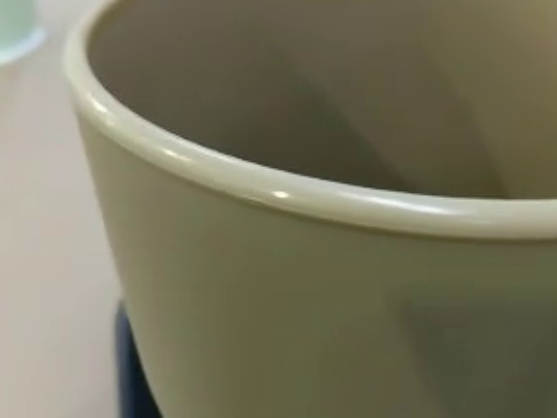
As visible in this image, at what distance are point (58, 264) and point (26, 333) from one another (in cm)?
4.2

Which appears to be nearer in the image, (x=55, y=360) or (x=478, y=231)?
(x=478, y=231)

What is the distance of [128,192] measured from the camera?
6.2 centimetres

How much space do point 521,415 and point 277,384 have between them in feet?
0.08

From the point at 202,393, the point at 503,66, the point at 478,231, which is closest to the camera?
the point at 478,231

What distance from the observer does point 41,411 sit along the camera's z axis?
22.5 centimetres

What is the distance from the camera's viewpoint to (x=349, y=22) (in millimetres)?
106

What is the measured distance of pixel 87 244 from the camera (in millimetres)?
301

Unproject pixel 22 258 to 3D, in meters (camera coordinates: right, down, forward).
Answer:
(-0.111, 0.021, 0.293)

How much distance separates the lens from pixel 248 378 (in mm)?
66

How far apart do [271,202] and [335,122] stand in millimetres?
64

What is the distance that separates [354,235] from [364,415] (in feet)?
0.07

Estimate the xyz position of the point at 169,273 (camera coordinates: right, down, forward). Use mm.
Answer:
(-10, 6, 64)

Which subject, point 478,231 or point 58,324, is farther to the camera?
point 58,324

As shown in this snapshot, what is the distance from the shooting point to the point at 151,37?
0.09m

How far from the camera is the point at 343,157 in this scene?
4.57 inches

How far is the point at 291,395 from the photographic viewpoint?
6.5 centimetres

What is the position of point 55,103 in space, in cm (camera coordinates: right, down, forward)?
(-13.6, -6.5, 41.3)

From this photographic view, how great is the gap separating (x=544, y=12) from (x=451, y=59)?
0.02 meters

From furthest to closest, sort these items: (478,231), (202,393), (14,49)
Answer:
(14,49) > (202,393) > (478,231)

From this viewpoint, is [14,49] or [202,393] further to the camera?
[14,49]

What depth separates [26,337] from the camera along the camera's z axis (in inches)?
10.00
